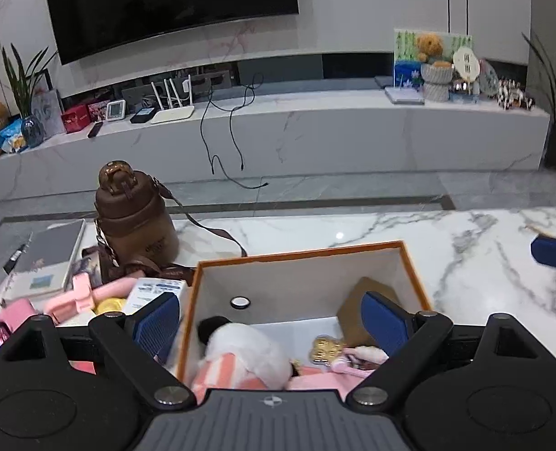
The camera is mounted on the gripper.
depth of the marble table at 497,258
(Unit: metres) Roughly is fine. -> 0.44 m or so.
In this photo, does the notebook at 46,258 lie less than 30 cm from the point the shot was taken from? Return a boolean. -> false
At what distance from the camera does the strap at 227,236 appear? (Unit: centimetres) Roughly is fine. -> It's about 49 cm away.
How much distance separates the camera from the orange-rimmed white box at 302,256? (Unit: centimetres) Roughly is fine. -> Close to 34 cm.
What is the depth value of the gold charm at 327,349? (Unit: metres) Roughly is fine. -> That's 0.36 m.
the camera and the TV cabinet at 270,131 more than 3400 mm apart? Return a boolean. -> false
